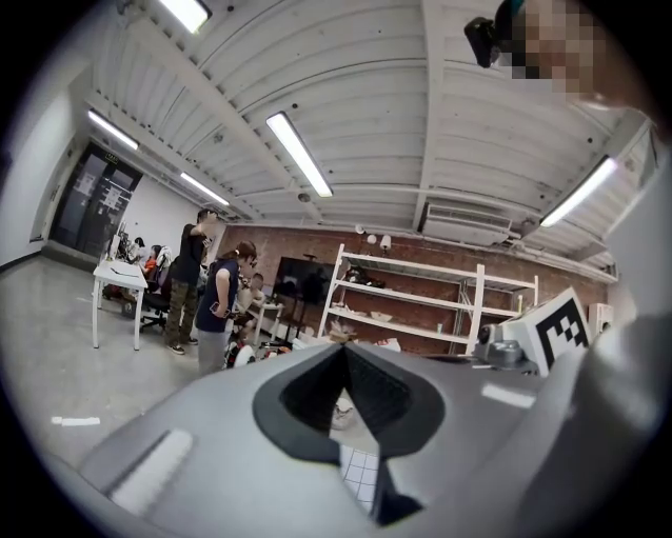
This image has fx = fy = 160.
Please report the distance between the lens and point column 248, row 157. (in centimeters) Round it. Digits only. 204
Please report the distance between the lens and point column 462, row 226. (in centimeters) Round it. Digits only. 189
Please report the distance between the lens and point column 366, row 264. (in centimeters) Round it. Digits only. 260
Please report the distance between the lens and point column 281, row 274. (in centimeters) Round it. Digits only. 287
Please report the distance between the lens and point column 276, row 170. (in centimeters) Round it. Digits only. 205
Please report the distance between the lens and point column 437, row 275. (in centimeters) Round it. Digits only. 209
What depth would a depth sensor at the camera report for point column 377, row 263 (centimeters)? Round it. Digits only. 236
